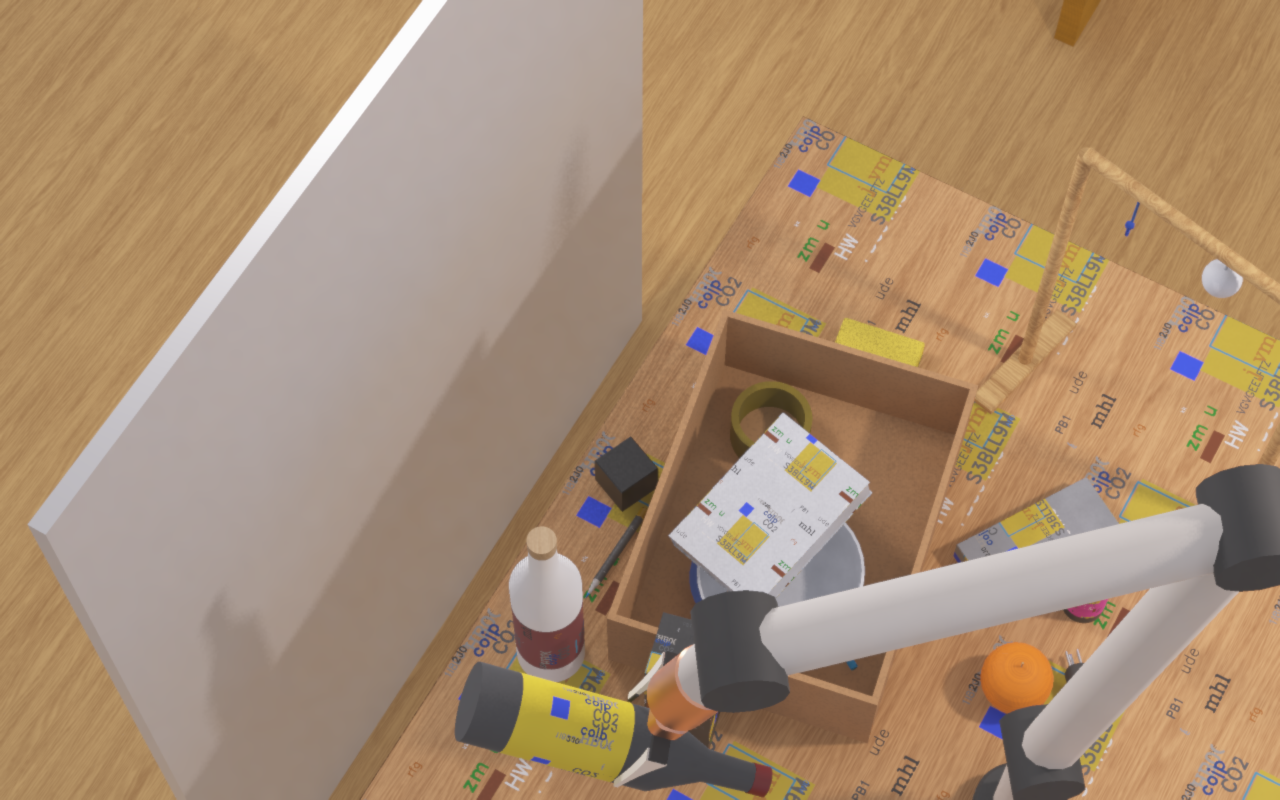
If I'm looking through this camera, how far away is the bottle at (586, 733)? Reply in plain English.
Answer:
The distance from the camera to the bottle at (586, 733) is 7.3 feet.
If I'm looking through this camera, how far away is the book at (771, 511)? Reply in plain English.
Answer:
The book at (771, 511) appears at a camera distance of 8.6 feet.
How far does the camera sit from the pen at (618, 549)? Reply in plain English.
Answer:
The distance from the camera to the pen at (618, 549) is 9.0 feet.
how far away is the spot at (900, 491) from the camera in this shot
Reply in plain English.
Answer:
In this image, the depth of the spot at (900, 491) is roughly 9.1 feet.
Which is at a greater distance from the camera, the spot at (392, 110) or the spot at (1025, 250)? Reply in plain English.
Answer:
Looking at the spot at (392, 110) and the spot at (1025, 250), the one further back is the spot at (1025, 250).
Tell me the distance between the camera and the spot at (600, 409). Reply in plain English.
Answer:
From where the picture was taken, the spot at (600, 409) is about 12.0 feet away.
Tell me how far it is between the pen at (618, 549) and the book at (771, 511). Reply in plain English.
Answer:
The book at (771, 511) lies at a distance from the pen at (618, 549) of about 0.7 feet.
